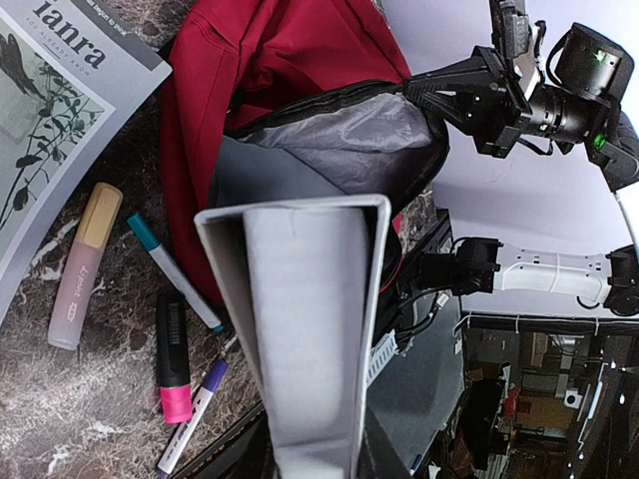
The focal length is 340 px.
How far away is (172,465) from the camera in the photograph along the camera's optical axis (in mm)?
233

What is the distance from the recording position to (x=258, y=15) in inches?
11.14

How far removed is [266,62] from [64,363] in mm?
296

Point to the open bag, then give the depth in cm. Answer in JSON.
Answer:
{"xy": [270, 60], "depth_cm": 28.1}

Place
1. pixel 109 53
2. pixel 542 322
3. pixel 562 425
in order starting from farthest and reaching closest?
1. pixel 562 425
2. pixel 542 322
3. pixel 109 53

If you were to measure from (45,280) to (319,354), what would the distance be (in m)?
0.217

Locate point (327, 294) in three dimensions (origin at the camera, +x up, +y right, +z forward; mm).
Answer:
(-10, 3, 62)

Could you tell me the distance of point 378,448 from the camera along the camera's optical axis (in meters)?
0.067

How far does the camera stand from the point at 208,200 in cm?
22.8

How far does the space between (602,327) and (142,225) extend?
2.866 ft

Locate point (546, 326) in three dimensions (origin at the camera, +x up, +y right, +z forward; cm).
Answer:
(-20.0, 55.0, 65.1)

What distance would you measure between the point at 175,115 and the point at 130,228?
3.59 inches

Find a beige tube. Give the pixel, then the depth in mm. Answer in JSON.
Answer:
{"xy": [85, 264], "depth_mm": 194}

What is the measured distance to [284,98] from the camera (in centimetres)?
29.8

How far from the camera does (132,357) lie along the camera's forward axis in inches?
9.01

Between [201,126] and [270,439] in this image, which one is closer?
[270,439]

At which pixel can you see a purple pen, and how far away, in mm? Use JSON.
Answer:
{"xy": [195, 414], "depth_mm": 256}

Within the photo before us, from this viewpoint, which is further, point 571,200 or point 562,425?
point 562,425

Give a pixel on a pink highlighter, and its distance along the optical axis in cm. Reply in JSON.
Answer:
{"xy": [172, 359], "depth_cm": 24.0}

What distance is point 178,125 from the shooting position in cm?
23.3

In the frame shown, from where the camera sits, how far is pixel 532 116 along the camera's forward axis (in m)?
0.235

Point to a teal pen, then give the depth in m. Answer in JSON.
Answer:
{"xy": [170, 269], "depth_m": 0.251}

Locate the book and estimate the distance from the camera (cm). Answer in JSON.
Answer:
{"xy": [310, 319], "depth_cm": 6.2}
